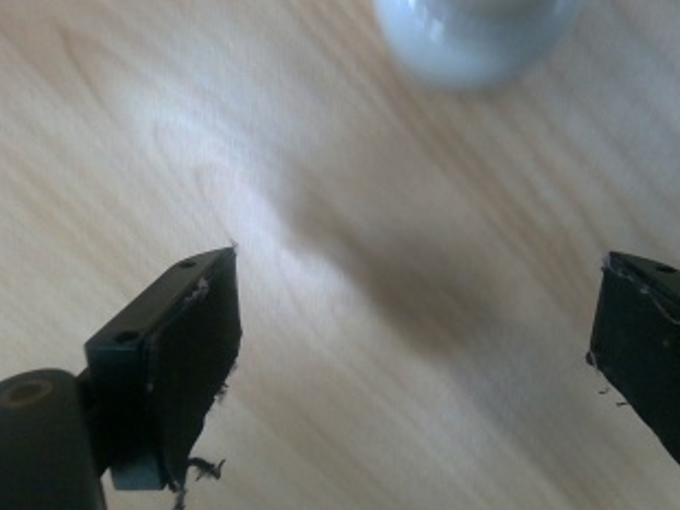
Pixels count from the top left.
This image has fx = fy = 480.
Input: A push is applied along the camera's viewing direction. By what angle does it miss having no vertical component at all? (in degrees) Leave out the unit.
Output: 71
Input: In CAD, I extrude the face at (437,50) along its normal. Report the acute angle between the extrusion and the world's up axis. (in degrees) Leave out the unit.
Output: 10
